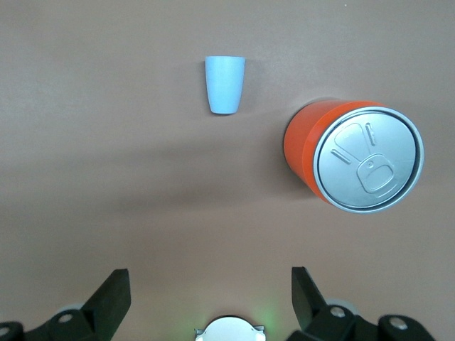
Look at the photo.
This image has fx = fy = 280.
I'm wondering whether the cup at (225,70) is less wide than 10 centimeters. Yes
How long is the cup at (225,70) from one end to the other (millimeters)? It's 108 millimeters long.
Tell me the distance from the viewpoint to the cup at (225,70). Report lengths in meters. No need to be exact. About 0.51 meters from the camera.
